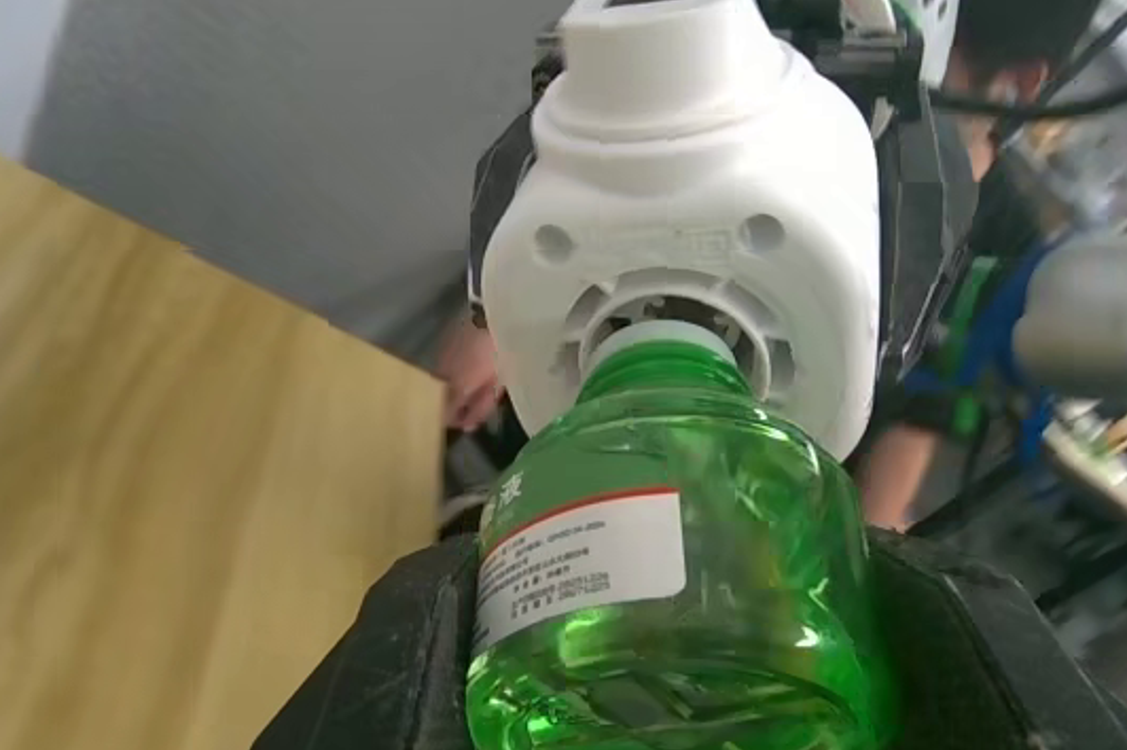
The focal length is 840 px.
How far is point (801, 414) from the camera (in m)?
0.114
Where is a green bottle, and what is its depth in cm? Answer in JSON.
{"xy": [676, 640], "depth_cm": 6.9}
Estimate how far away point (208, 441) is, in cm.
41.1
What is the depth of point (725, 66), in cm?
9.4
